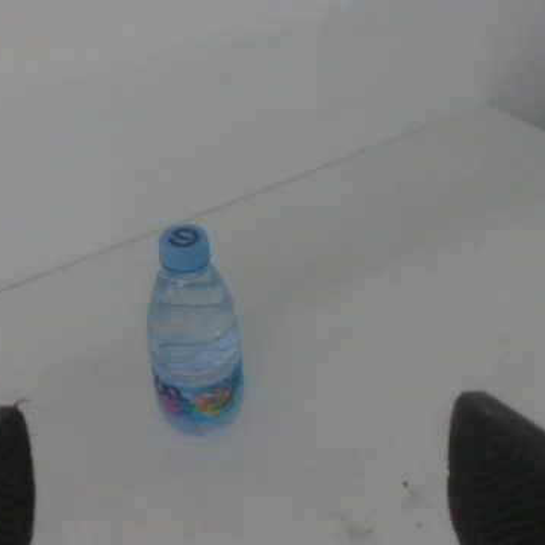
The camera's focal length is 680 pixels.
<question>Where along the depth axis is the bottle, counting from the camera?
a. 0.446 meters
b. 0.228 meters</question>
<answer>a. 0.446 meters</answer>
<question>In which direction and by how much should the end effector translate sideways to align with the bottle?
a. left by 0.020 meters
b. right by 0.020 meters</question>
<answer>a. left by 0.020 meters</answer>
